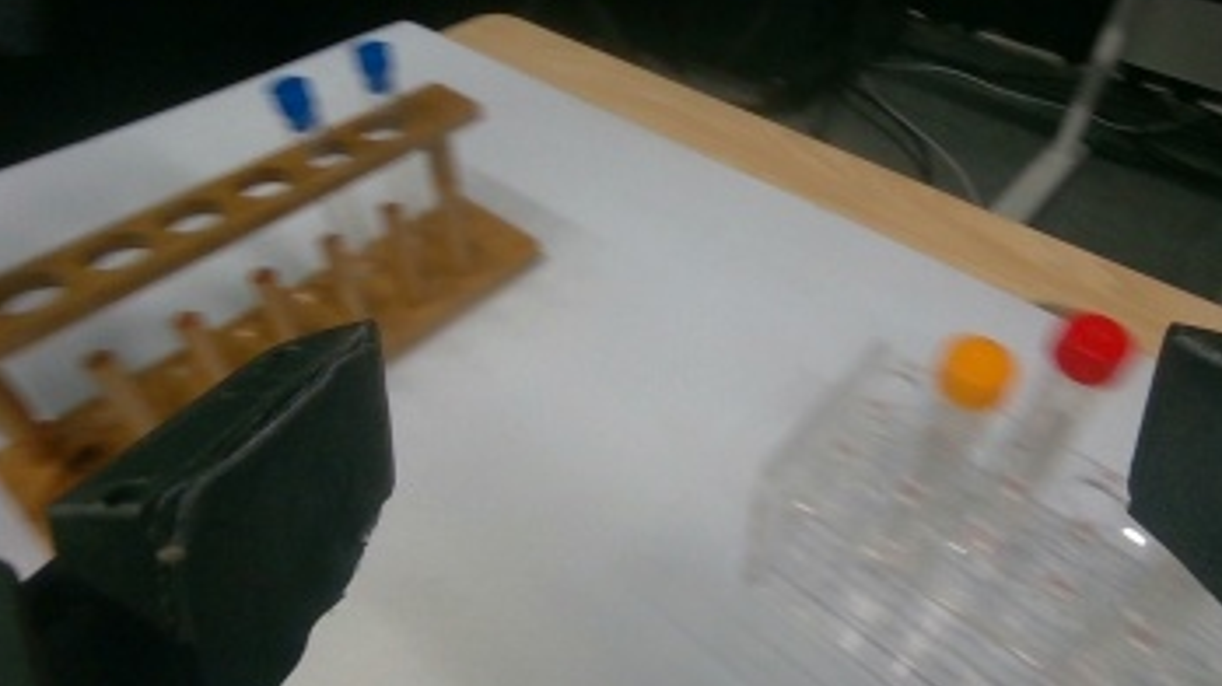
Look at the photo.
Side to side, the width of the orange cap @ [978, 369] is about 2.0 cm.
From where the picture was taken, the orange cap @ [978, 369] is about 21.1 cm away.
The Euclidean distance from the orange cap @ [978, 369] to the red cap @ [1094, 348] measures 3.2 cm.
